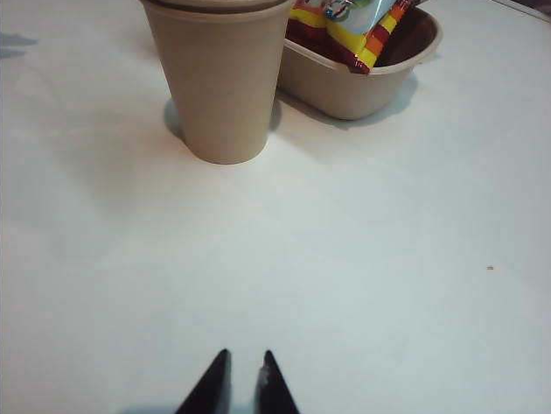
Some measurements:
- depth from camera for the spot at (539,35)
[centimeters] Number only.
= 39.0
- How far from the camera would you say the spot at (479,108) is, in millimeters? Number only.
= 300
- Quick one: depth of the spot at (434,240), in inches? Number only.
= 8.4
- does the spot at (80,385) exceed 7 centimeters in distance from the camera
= Yes.
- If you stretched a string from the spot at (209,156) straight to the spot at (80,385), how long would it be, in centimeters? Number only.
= 13.5
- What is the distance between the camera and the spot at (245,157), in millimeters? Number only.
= 244
